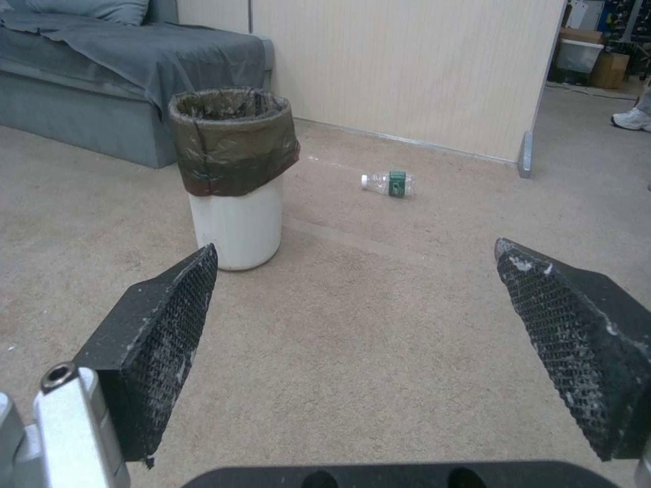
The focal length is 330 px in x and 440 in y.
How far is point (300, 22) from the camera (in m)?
1.58
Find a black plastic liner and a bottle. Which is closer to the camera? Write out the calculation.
Black plastic liner: at (236, 143), depth ≈ 63.9 cm
Bottle: at (397, 184), depth ≈ 110.2 cm
Depths: 63.9 < 110.2
Answer: black plastic liner
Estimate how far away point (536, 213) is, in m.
1.08
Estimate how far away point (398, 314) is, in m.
0.66
